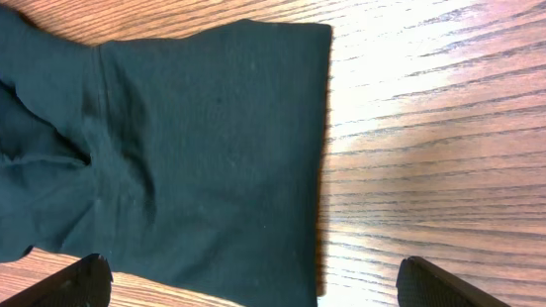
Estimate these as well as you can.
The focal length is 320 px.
[request] So how far is the spot at pixel 115,2 from the spot at pixel 257,209 in cm?
[reply] Around 20.2 cm.
[request] Looking at this photo, what's the depth of the spot at pixel 285,272 in cm?
[reply] Around 22.8 cm.
[request] Can you tell if the spot at pixel 270,81 is closer to the camera than the spot at pixel 53,128? Return a boolean.
[reply] True
[request] Give the depth of the spot at pixel 61,53 relative to the camera. Measure in cm.
[reply] Around 26.1 cm.
[request] Camera distance of the spot at pixel 344,293 in cm?
[reply] Around 22.3 cm.
[request] Give me the range from the camera to the spot at pixel 257,209. Measure in cm.
[reply] Around 22.9 cm.
[request] What's the distance between the spot at pixel 344,293 and the spot at pixel 285,272 in cm?
[reply] Around 4.3 cm.
